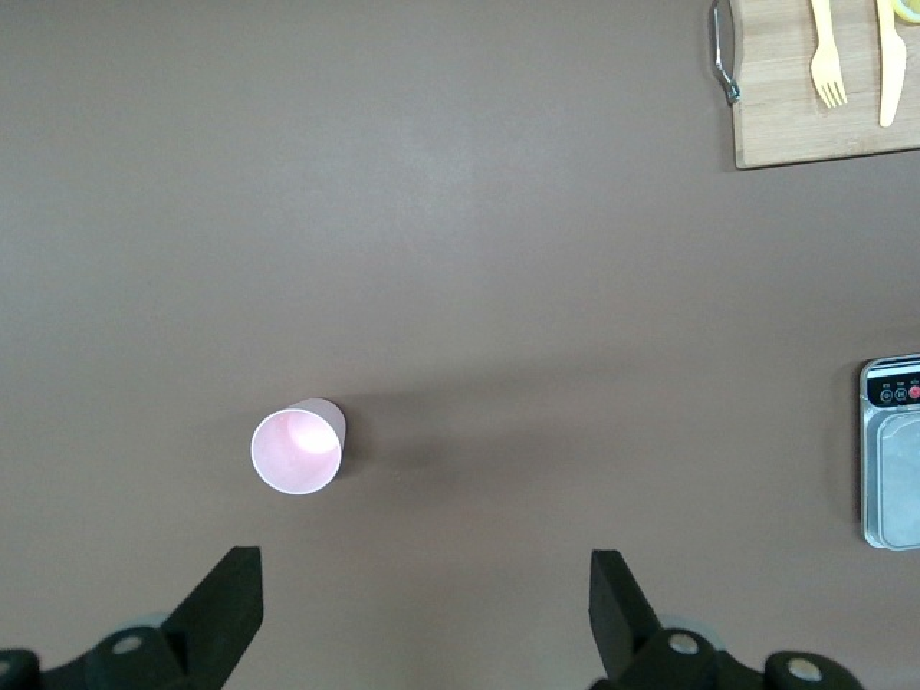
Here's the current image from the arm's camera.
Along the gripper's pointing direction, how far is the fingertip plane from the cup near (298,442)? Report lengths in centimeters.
about 37.3cm
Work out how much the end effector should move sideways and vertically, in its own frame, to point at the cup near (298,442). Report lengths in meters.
left by 0.152m / down by 0.059m
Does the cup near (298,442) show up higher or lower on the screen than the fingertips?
higher
